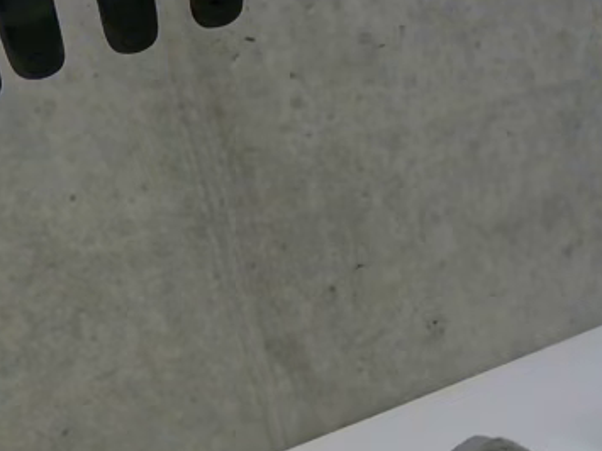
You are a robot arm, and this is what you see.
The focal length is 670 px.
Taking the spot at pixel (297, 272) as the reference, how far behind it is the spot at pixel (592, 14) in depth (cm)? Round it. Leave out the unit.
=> 13
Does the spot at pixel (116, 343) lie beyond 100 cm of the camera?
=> no
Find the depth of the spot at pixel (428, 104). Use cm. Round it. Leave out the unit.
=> 76
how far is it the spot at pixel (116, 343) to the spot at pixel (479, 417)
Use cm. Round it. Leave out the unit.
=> 37
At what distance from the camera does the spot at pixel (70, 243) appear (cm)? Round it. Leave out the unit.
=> 62
